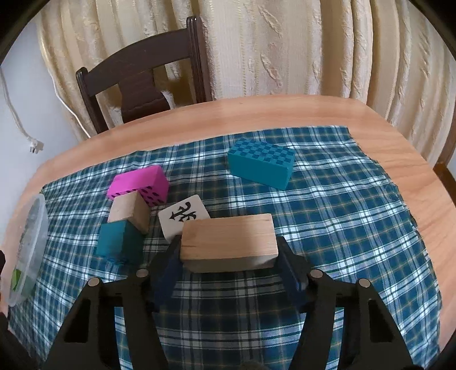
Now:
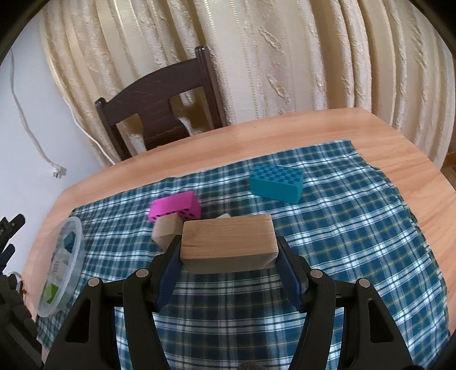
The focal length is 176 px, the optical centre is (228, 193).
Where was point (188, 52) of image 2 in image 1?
[180, 23]
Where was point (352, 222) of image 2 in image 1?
[349, 218]
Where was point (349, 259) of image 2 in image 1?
[345, 263]
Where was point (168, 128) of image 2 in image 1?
[148, 101]
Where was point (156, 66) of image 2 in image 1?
[144, 36]
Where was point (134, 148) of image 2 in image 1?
[112, 122]
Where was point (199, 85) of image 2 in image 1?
[185, 57]
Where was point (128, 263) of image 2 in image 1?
[85, 249]
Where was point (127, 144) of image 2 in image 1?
[105, 117]
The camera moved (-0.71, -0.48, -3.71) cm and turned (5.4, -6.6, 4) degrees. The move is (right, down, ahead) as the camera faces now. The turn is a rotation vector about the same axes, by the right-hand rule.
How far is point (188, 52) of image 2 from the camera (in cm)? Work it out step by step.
Same point in image 1: (180, 23)
Lens distortion: too large to triangulate
Depth by eye: about 38.9 cm
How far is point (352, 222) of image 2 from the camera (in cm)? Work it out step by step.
Same point in image 1: (349, 218)
Lens distortion: too large to triangulate
Depth by eye: about 14.9 cm
